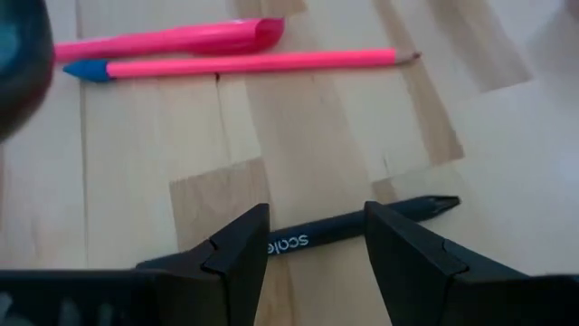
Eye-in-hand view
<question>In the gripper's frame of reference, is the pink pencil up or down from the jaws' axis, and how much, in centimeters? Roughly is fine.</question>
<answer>5 up</answer>
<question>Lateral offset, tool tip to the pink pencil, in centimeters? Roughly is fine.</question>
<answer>3 left</answer>
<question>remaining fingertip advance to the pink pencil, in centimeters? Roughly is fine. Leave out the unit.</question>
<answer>6</answer>
